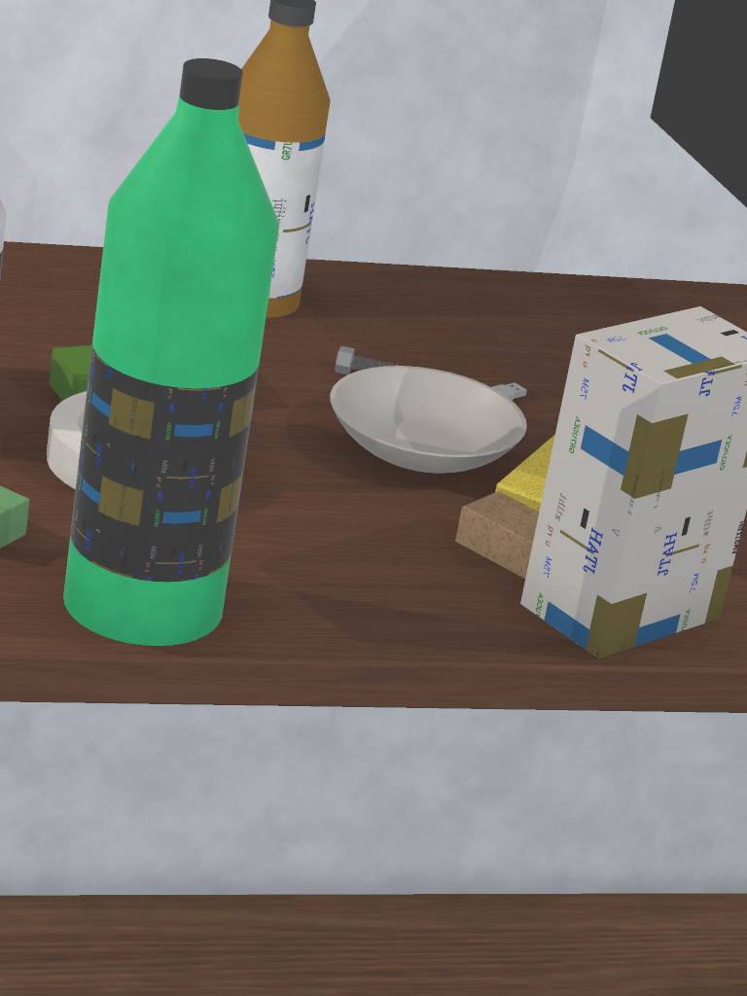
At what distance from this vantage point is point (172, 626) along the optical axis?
4.757 ft

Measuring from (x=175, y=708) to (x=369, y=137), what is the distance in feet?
1.737

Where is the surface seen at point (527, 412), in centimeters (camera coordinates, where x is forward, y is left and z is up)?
(178.1, -10.2, 5.6)

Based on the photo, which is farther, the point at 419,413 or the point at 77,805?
the point at 77,805

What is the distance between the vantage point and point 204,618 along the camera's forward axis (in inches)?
57.57

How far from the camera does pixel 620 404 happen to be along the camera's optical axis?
145.8 cm

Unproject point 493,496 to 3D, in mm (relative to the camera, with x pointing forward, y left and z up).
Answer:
(1613, -72, 1)

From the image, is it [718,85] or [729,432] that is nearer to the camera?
[729,432]

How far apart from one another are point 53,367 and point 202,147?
38.6 cm

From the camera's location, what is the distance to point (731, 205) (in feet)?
7.085

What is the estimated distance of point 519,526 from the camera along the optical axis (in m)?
1.584

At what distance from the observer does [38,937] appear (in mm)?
2298

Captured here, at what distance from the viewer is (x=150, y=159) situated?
1357mm

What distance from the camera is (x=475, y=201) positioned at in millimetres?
2111

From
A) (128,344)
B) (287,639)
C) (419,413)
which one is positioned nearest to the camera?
(128,344)

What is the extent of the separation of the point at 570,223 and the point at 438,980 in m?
0.669

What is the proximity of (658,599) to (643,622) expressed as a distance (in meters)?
0.016
